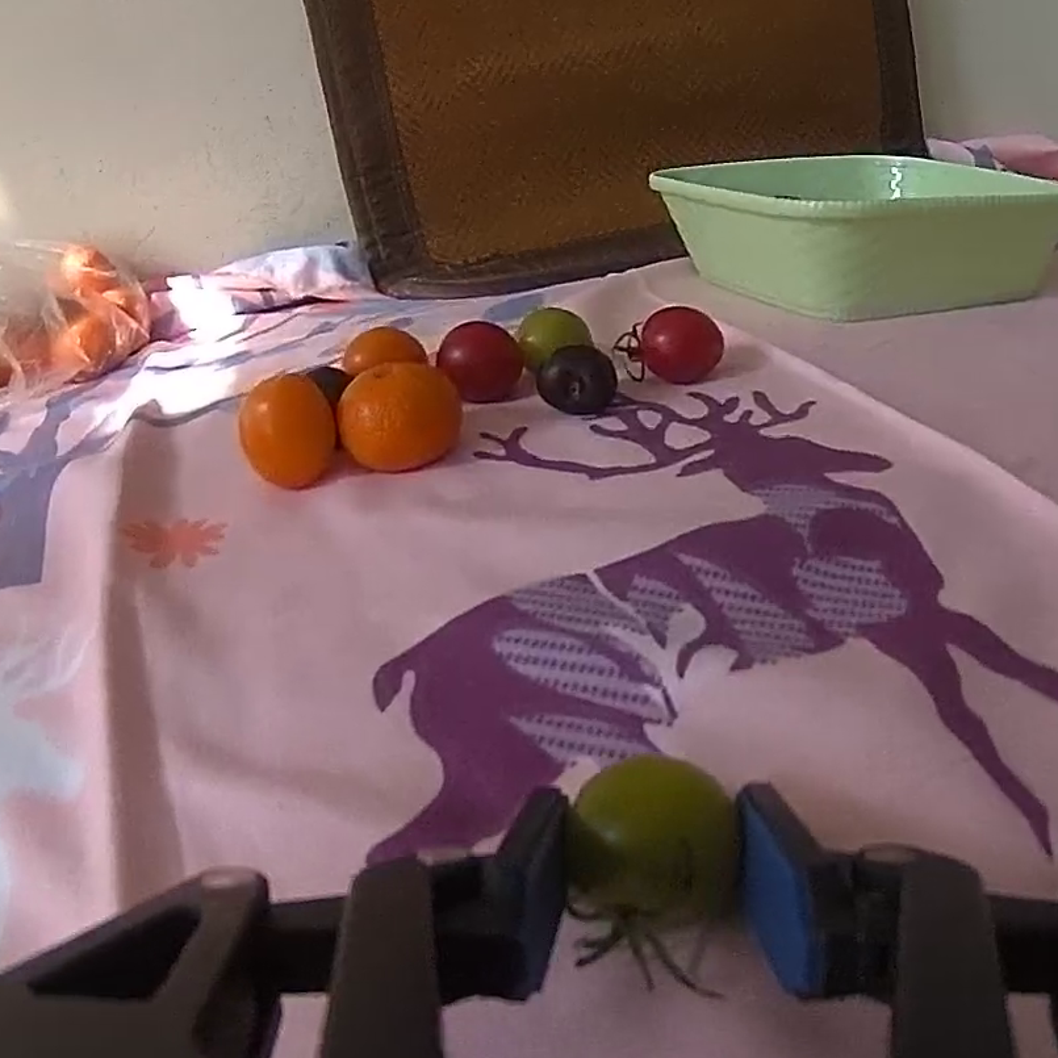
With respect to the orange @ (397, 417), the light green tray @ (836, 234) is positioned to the right in the frame.
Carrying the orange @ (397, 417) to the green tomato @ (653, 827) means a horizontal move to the right in the frame.
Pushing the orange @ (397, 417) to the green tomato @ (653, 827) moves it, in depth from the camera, closer
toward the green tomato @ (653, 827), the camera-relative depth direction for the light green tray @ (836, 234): closer
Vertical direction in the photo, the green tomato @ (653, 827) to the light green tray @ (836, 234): up.
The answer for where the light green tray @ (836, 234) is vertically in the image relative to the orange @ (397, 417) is up.
